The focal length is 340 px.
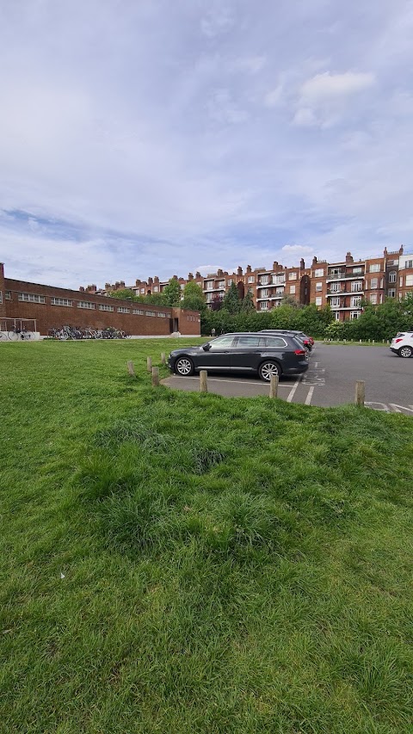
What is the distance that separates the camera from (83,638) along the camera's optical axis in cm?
195

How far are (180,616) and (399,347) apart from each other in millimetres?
22155

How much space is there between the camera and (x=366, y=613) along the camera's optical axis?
6.88 feet

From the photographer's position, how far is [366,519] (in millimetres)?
3094

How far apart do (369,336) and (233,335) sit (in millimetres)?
38906

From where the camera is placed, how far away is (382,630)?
200cm

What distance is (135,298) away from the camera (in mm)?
79625

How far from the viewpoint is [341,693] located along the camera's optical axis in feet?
5.48

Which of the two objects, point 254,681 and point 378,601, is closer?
point 254,681

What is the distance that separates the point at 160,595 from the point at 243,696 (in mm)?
761

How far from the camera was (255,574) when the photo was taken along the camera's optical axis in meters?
2.43

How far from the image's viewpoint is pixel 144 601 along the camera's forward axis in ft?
7.21

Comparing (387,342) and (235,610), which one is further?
(387,342)

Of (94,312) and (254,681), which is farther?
(94,312)

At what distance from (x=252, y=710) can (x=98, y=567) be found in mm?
1348

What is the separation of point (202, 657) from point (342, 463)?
2.81 metres

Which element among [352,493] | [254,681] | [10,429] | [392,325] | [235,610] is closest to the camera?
[254,681]

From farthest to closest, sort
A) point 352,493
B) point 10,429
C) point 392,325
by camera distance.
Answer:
point 392,325 → point 10,429 → point 352,493

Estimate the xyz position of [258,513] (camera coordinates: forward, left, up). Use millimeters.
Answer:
(2969, -459, -1289)

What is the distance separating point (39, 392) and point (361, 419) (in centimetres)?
639

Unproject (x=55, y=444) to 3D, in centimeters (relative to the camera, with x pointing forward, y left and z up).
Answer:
(465, 208, -107)

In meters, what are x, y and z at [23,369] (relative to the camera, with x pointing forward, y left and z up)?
(9.95, 5.40, -0.08)

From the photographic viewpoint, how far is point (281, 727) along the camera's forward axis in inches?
60.6
